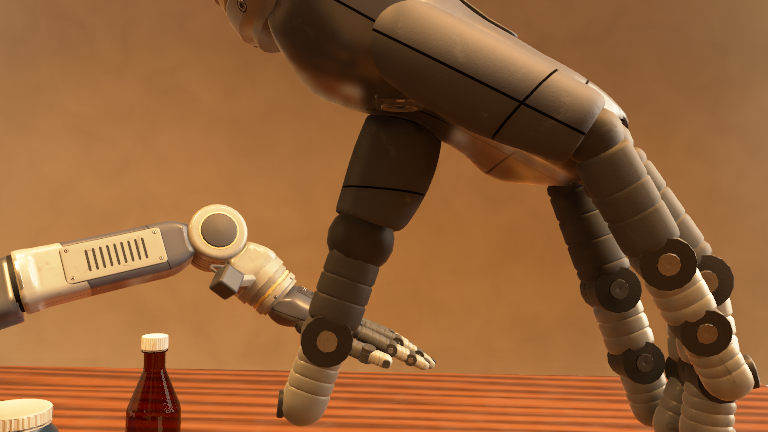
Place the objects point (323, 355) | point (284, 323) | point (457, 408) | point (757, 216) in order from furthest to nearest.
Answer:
1. point (757, 216)
2. point (457, 408)
3. point (284, 323)
4. point (323, 355)

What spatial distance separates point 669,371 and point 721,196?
470.6 centimetres

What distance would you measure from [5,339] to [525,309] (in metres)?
3.536

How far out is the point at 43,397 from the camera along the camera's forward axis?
112.2cm

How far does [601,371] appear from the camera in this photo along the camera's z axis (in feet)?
14.301

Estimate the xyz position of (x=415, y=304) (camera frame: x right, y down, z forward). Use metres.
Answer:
(0.214, 0.601, 4.361)

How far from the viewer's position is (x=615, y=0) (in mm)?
4365

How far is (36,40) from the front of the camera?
4369 millimetres

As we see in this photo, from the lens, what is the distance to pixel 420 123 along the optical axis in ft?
0.683

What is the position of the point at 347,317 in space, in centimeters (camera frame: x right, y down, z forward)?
(-1.2, 3.3, 20.6)

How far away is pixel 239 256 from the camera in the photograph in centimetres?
72.0

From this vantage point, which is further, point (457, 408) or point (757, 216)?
point (757, 216)

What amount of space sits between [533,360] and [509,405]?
3.397 m

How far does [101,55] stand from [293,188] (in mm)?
1588

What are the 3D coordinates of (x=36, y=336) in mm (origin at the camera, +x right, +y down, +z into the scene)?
(-2359, 818, 4364)

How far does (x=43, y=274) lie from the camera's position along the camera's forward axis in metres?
0.640

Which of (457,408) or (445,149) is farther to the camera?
(445,149)

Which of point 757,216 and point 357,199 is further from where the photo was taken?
point 757,216

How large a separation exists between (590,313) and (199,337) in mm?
2658

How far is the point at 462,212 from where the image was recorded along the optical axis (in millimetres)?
4363

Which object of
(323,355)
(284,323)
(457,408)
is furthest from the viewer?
(457,408)

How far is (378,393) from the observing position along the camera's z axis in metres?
1.184

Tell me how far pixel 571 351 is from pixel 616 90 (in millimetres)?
1797
